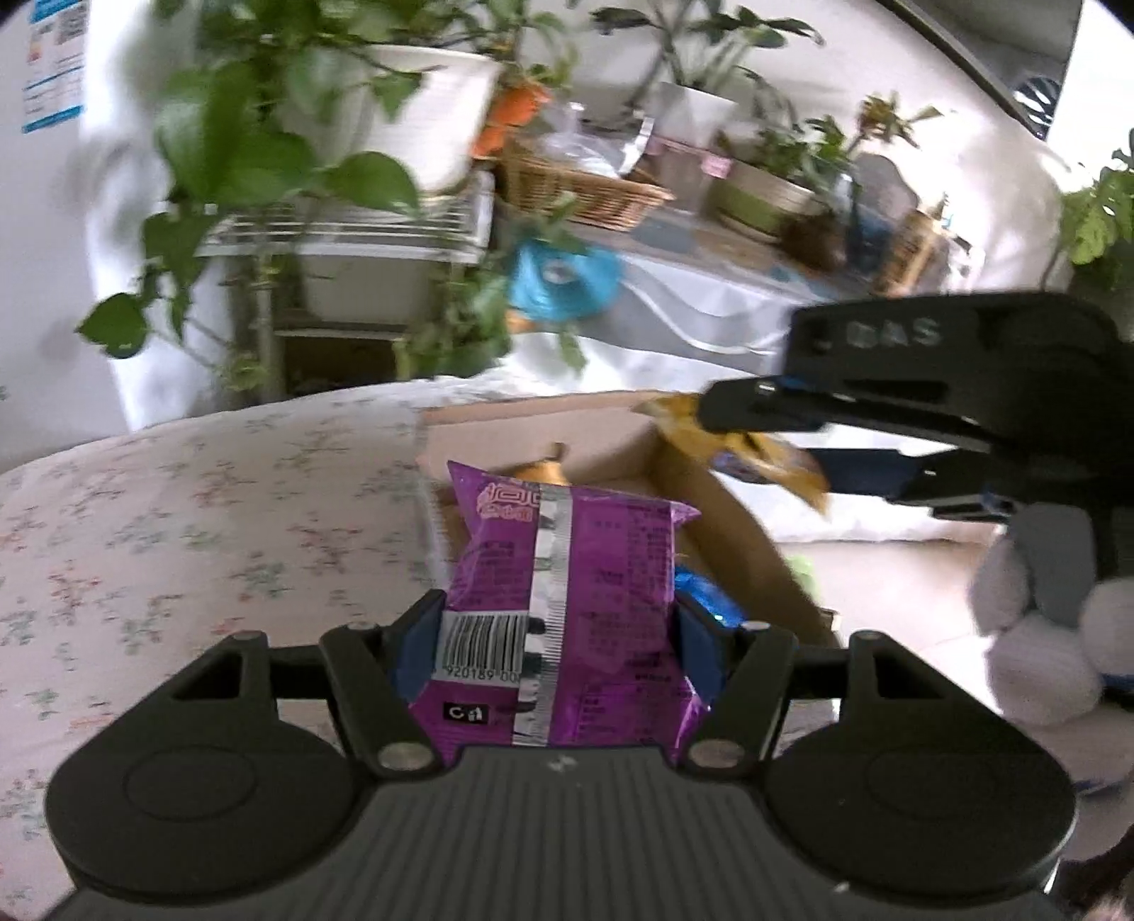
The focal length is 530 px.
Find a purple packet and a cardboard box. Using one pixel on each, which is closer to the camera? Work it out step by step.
Purple packet: at (553, 644), depth ≈ 12.6 cm
Cardboard box: at (616, 449), depth ≈ 38.8 cm
Compare the depths: 12.6 < 38.8
Closer: purple packet
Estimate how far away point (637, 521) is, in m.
0.147
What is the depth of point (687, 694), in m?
0.124
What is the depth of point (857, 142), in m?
0.626
